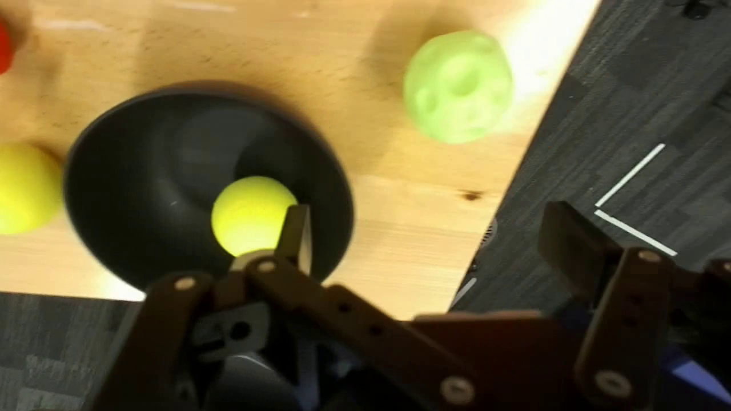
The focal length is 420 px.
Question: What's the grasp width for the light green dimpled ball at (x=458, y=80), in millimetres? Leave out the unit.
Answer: 64

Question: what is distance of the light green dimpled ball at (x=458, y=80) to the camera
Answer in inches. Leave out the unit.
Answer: 9.6

